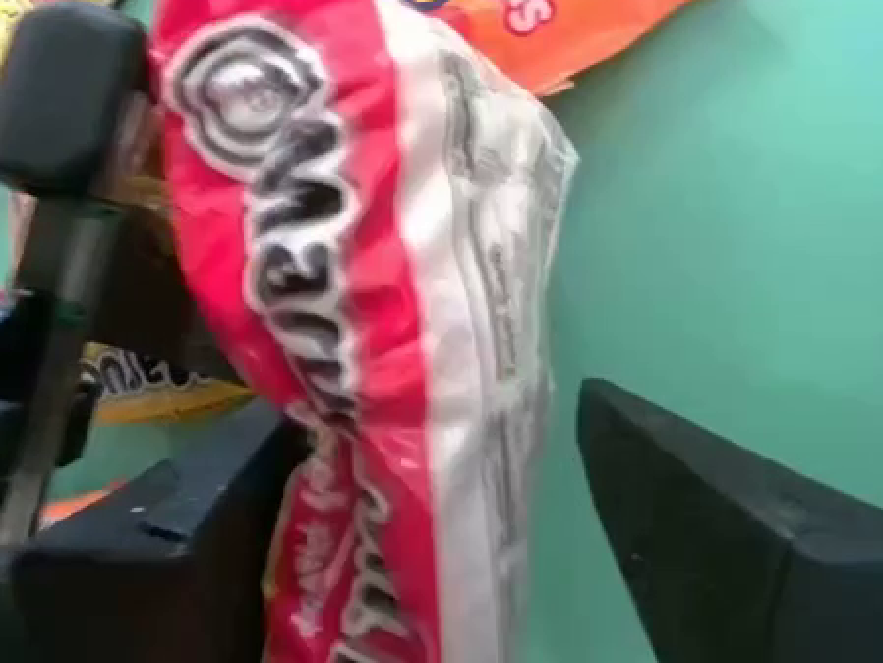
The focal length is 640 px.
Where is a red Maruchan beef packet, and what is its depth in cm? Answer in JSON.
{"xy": [368, 162], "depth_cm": 6.9}
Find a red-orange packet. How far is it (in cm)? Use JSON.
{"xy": [551, 10], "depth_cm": 14.2}
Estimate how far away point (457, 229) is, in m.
0.072
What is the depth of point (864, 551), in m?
0.058
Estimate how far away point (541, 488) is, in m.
0.146
